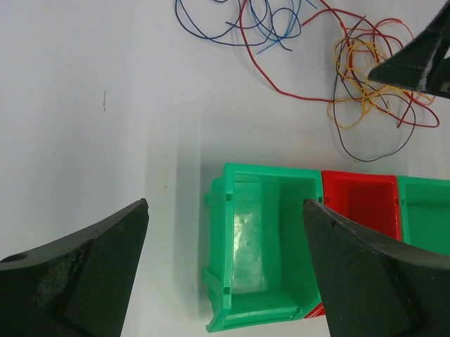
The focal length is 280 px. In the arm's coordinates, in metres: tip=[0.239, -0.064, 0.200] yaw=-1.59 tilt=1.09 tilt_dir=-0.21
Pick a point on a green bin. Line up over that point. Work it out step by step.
Green bin: pixel (260, 277)
Spot straight below the gripper: (171, 211)
Error right in the image ≈ 0.116 m
Error up in the image ≈ -0.084 m
Image right, in the arm's axes = (cos(yaw), sin(yaw)) = (cos(-1.59), sin(-1.59)) = (-0.019, -1.000)
Image up, in the arm's axes = (-sin(yaw), cos(yaw)) = (1.000, -0.019)
Move = error right × image right + error up × image up = 0.116 × (-0.019, -1.000) + (-0.084) × (1.000, -0.019) = (-0.086, -0.114) m
Target = tip + move = (0.239, -0.064) + (-0.086, -0.114) = (0.153, -0.178) m
Distance to move = √((-0.086)² + (-0.114)²) = 0.143 m
Already lined up (within 0.02 m)? 0.143 ≥ 0.02, so no
